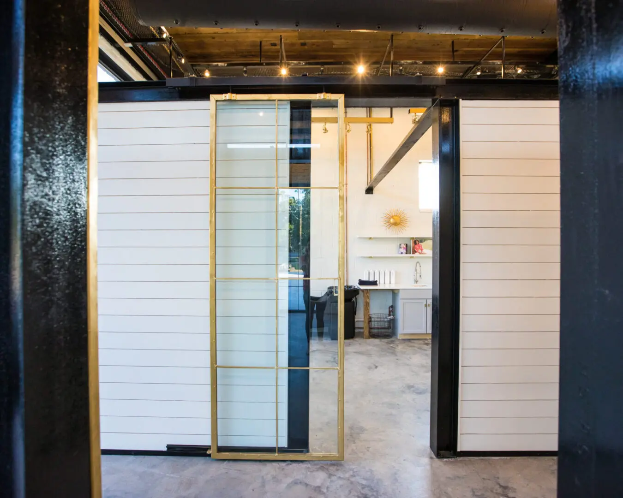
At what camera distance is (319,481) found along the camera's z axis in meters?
2.28

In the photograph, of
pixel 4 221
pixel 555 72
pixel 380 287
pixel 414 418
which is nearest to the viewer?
pixel 4 221

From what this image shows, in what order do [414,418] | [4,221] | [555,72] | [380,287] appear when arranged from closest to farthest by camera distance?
[4,221], [414,418], [555,72], [380,287]

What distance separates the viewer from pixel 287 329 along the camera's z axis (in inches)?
101

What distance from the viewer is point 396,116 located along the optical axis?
21.2 feet

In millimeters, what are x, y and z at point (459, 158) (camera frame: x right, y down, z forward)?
(1217, -743, 2533)

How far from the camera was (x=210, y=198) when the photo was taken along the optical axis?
2510 mm

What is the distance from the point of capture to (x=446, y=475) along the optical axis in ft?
7.64

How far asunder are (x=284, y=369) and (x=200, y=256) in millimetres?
1170

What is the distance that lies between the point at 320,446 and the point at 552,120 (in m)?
3.33

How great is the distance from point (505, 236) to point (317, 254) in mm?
1557

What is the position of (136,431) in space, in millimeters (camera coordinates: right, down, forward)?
(-1458, 1523, 2568)

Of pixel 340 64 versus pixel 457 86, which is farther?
pixel 340 64

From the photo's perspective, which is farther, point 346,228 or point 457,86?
point 346,228

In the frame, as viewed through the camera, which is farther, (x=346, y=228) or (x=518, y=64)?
(x=346, y=228)

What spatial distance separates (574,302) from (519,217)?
8.38ft

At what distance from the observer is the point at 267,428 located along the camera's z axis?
2.56 metres

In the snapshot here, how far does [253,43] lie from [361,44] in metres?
1.29

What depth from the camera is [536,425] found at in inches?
100

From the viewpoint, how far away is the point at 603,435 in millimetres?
375

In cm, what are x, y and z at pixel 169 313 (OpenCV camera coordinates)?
(-119, 54, 258)

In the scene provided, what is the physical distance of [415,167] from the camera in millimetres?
6516

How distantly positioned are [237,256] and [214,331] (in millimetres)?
641
